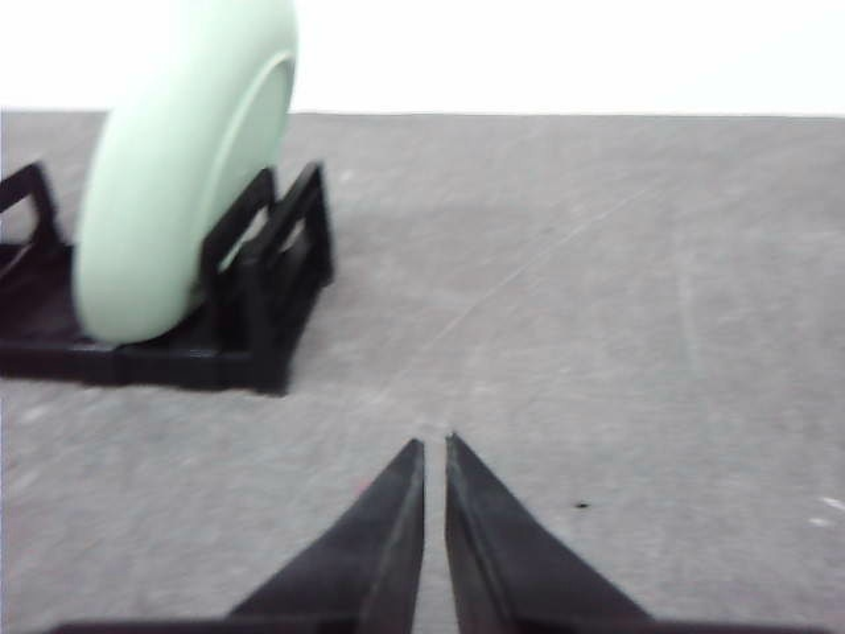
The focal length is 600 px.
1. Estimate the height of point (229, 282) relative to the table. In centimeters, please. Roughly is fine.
approximately 5 centimeters
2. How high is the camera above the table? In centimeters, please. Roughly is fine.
approximately 21 centimeters
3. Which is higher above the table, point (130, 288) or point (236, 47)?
point (236, 47)
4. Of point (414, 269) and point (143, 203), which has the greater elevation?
point (143, 203)
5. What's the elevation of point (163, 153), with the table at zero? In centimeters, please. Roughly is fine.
approximately 13 centimeters
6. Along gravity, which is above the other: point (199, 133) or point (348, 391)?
point (199, 133)
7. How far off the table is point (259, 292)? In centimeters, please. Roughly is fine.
approximately 6 centimeters
